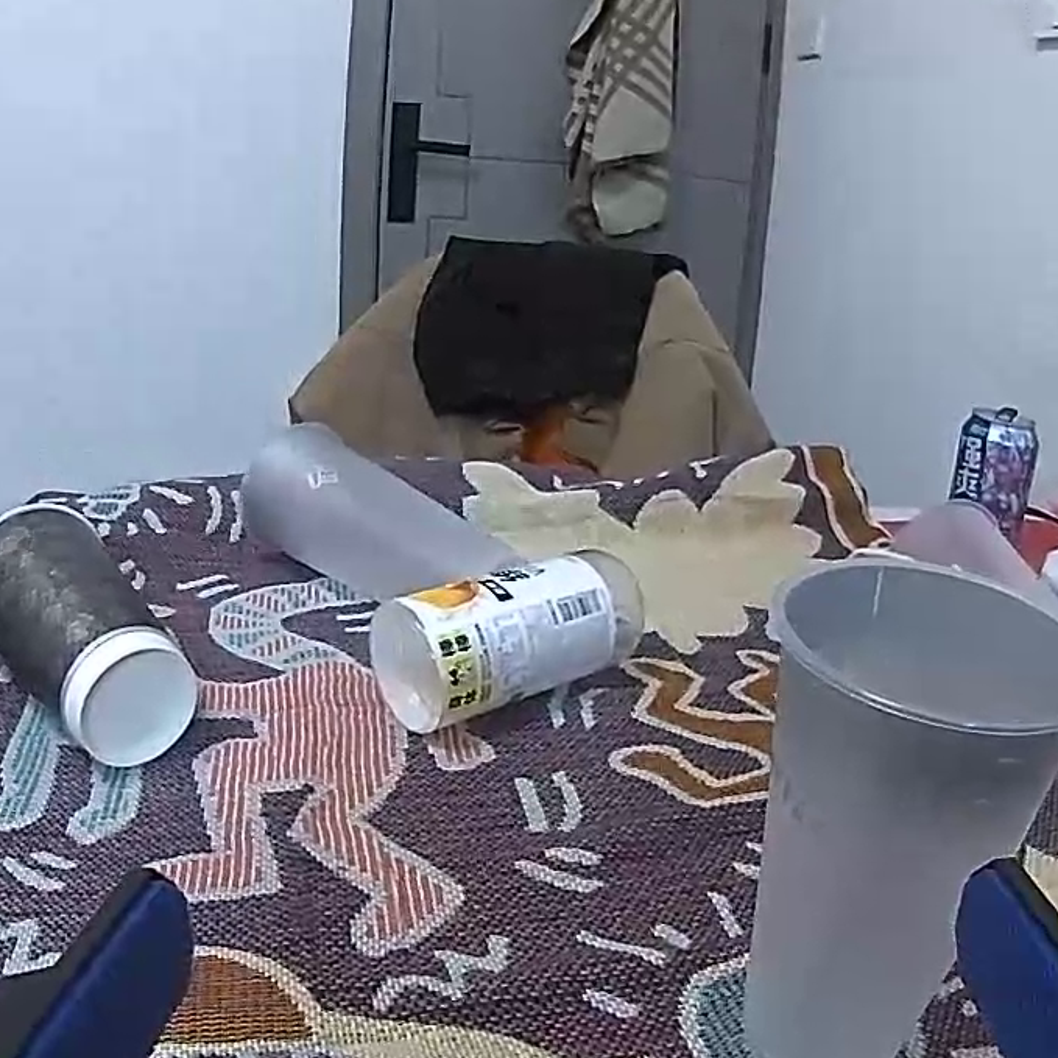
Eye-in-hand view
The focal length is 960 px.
**Would shifting the frosted grey plastic cup near (899, 823) a little to the left in the picture bring it closer to the dark tumbler near (74, 620) there?**
Yes.

**Assuming identical actual sizes, which would cover fewer pixels: the frosted grey plastic cup near (899, 823) or the dark tumbler near (74, 620)?**
The dark tumbler.

**If this image loads line by line from the bottom up, which of the dark tumbler near (74, 620) or the frosted grey plastic cup near (899, 823) appears on screen first?**
The frosted grey plastic cup.

**If the robot turns its camera a little to the left, does the dark tumbler near (74, 620) move toward the middle of the view?**
Yes.

**After a left-right flip of the image, is the labelled bottle near (510, 636) to the left or right of the frosted grey plastic cup near (899, 823)?**
Right.

